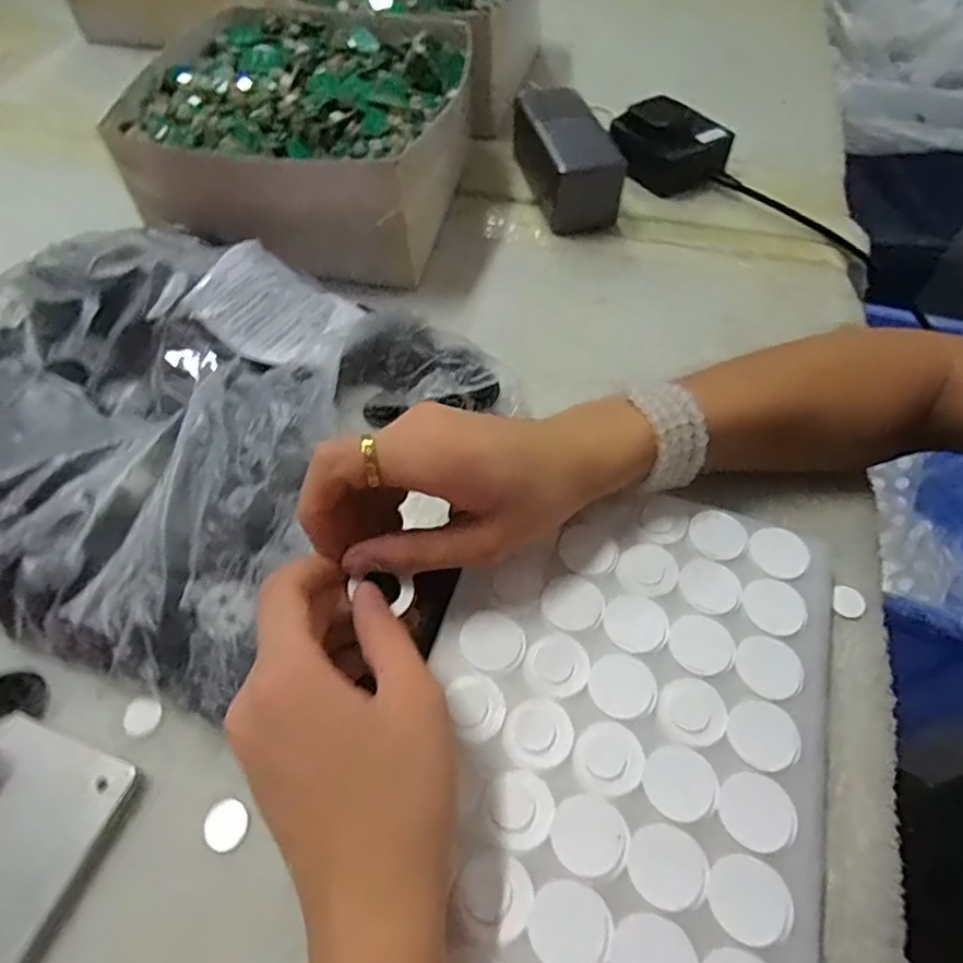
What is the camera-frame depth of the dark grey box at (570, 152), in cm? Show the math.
Edges: (534, 87), (604, 230)
Real size across the line of sight ≈ 12.6 cm
Apparent size = sqrt((604 - 534)^2 + (230 - 87)^2) = 159 px
Focal length ≈ 610 px
Depth = focal length * real size / apparent size = 610 * 12.6 / 159 = 48.3 cm
